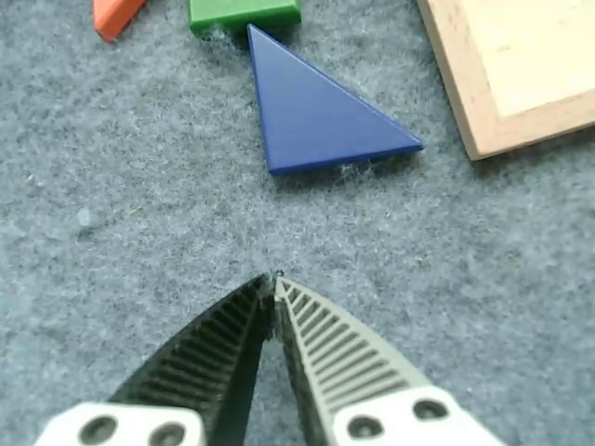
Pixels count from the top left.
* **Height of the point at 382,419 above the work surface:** 2 inches
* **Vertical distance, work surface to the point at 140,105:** 0 inches
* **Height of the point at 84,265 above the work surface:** 0 inches
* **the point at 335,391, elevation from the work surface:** 2 inches
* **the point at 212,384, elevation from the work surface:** 2 inches
